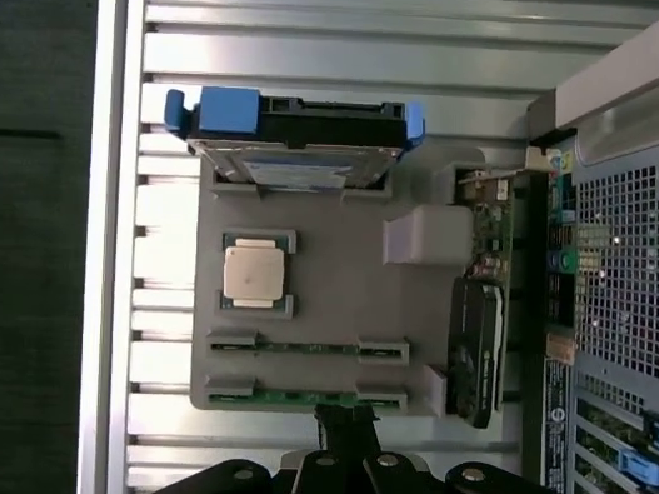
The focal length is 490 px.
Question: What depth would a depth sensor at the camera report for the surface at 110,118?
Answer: The depth is 376 millimetres.

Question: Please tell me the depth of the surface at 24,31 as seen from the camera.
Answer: Estimated at 1218 millimetres.

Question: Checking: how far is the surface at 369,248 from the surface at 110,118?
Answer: Roughly 224 millimetres in a straight line.

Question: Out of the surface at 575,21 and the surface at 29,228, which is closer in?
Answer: It looks like the surface at 575,21 is nearer.

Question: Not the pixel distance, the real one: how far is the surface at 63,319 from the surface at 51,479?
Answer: Approximately 389 millimetres.

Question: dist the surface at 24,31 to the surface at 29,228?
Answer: approx 502 millimetres

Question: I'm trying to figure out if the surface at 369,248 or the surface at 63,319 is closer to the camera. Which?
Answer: Pretty sure it's the surface at 369,248.

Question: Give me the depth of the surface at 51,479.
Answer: The depth is 1183 millimetres.

